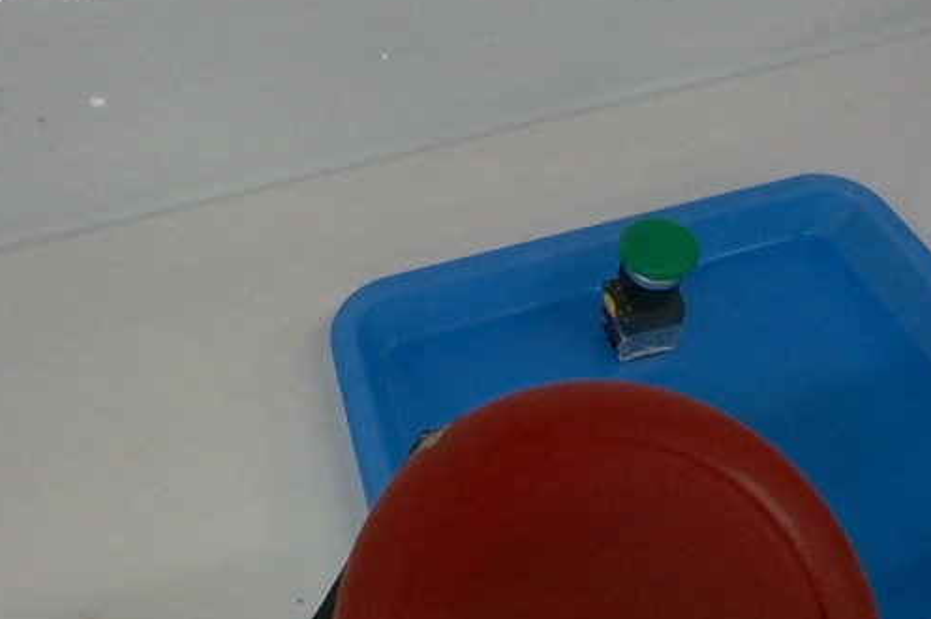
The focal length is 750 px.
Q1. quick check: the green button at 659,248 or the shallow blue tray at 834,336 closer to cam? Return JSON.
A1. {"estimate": "green button"}

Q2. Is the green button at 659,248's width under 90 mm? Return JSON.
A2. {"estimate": true}

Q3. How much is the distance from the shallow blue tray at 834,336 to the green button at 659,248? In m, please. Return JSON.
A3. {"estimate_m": 0.134}

